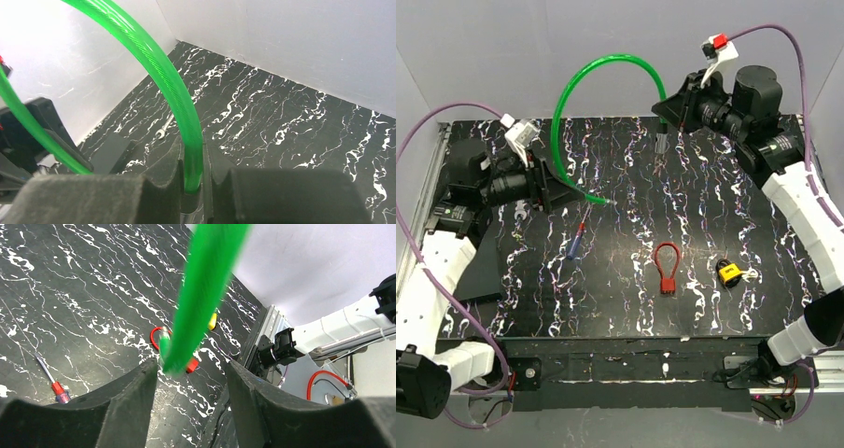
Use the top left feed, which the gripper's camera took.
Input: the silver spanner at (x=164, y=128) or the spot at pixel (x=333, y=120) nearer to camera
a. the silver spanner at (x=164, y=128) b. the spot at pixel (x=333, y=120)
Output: b
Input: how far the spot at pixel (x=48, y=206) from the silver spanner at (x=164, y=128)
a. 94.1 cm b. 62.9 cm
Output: b
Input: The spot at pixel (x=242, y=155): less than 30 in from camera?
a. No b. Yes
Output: b
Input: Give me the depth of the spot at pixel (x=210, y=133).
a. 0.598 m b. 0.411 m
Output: a
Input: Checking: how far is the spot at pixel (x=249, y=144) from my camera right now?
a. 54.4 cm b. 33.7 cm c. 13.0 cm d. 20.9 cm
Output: a
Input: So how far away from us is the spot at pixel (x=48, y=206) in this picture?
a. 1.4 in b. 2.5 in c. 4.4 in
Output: a
